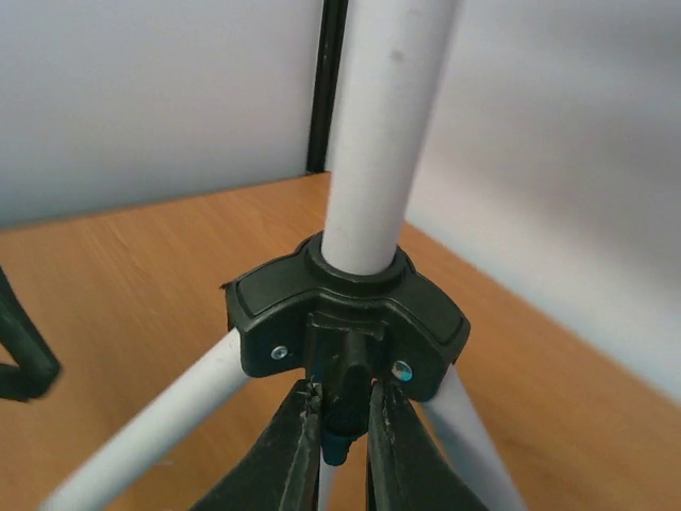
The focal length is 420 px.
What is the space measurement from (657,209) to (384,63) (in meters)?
0.449

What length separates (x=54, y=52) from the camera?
49.5cm

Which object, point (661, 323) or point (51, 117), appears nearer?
point (661, 323)

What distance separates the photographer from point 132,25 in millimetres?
529

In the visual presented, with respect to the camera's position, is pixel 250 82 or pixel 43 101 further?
pixel 250 82

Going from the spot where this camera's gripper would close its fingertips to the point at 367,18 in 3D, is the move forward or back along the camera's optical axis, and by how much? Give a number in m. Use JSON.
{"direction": "back", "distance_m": 0.021}

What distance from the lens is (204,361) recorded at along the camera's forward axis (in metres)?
0.110

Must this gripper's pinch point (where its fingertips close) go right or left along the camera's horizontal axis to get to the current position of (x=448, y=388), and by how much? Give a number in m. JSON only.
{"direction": "right", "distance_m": 0.027}

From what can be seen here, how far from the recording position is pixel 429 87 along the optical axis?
80 millimetres

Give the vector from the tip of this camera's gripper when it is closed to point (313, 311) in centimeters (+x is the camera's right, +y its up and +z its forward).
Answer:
(-0.8, 1.8, 0.7)

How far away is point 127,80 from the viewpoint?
0.557 m

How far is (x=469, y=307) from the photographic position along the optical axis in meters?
0.507

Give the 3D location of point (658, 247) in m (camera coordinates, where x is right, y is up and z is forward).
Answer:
(0.319, 0.006, 0.412)

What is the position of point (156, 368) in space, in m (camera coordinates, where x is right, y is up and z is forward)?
(-0.160, -0.101, 0.361)

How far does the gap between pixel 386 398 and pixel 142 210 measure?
56.5 centimetres

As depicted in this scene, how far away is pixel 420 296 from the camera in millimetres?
106

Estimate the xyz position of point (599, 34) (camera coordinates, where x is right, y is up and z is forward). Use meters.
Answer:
(0.258, 0.217, 0.409)

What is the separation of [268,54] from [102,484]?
2.191ft

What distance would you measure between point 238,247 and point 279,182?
0.209 m

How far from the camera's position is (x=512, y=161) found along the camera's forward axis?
51.0 cm

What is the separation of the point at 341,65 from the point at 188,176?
0.322m

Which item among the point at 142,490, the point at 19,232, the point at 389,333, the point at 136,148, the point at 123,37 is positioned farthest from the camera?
the point at 136,148

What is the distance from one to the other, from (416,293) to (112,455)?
0.095m

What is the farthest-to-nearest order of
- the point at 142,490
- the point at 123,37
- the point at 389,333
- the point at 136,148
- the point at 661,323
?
the point at 136,148 > the point at 123,37 > the point at 661,323 > the point at 142,490 > the point at 389,333

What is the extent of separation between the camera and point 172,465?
296 mm

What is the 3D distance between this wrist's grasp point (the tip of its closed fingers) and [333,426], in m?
0.009

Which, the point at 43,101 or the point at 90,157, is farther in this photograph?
the point at 90,157
